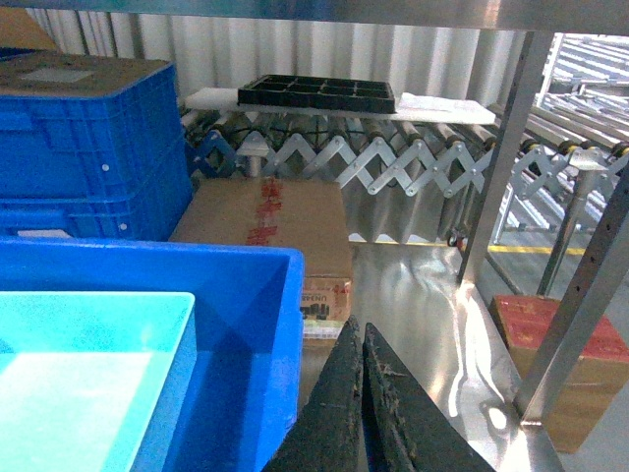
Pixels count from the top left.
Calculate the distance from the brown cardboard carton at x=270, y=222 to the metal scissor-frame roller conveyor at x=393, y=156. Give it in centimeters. 41.8
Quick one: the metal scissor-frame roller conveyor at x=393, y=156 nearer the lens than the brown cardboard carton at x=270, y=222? No.
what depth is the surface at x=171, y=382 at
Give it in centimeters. 42.5
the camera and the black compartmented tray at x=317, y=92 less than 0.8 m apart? No.
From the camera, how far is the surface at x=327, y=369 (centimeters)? 8.0
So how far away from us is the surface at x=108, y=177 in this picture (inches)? 24.6
